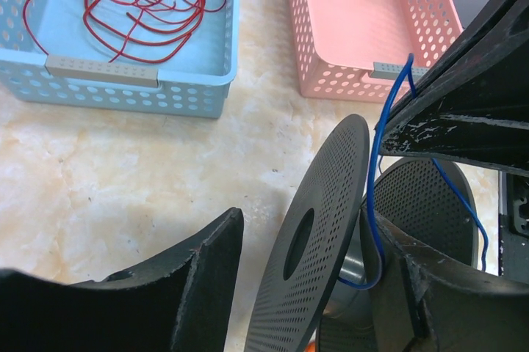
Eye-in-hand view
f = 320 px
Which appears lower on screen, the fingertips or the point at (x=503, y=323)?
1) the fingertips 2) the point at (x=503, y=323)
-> 2) the point at (x=503, y=323)
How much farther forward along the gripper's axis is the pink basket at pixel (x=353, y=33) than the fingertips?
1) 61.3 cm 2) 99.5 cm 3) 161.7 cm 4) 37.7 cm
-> 4) 37.7 cm
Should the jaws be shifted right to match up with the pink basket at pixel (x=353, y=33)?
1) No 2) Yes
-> 2) Yes
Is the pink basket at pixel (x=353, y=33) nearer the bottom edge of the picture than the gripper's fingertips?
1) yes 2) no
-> 2) no
